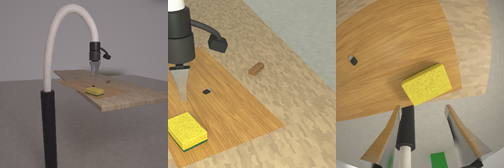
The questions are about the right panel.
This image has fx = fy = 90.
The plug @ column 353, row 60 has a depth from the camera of 0.203 meters.
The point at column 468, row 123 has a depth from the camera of 1.349 meters.
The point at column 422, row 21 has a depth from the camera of 0.190 meters.
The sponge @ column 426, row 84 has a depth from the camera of 0.220 meters.
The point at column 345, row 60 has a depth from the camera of 0.207 meters.
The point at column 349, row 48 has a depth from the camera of 0.195 meters.
